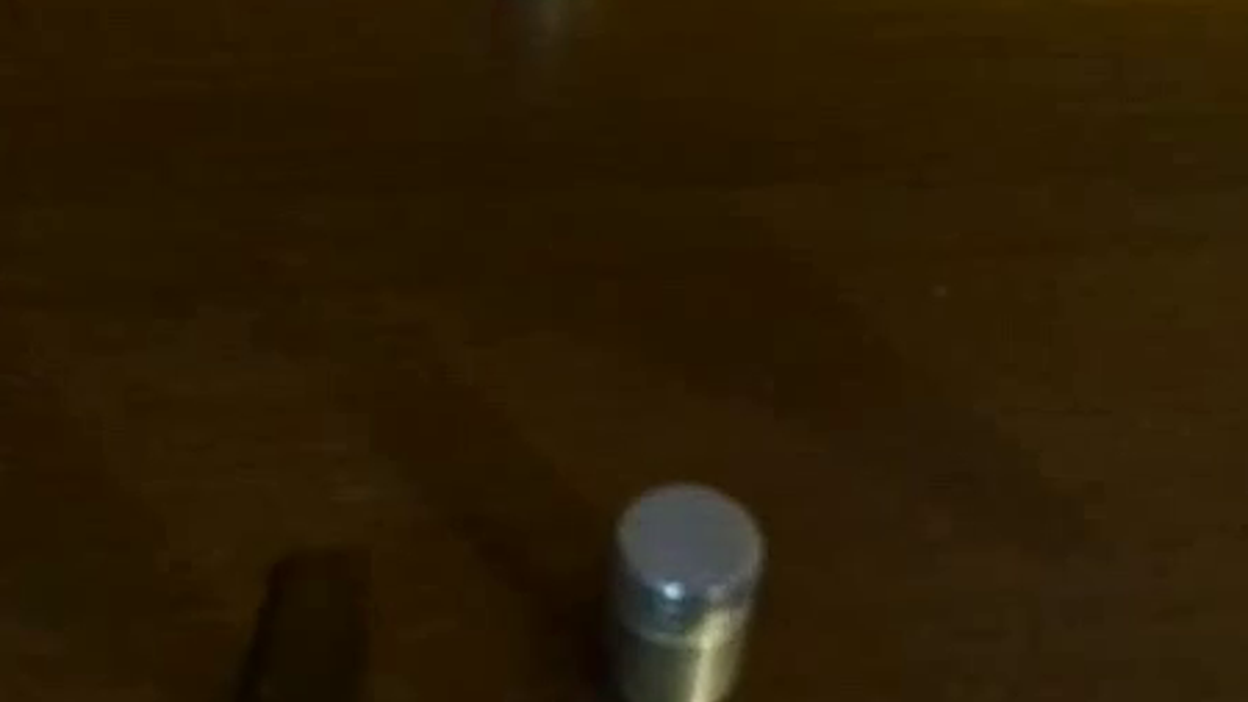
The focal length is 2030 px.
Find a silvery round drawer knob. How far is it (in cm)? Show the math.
Position in the image: (683, 603)
Opposite edges: (607, 597), (754, 607)
Size in pixels = √((754 − 607)² + (607 − 597)²) = 147 px
Actual size ≈ 1.2 cm
Depth = focal length × actual size ÷ size in pixels = 2030 × 1.2 ÷ 147 = 16.6 cm
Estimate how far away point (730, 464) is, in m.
0.194
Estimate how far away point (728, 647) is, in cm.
16.9
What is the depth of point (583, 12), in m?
0.257
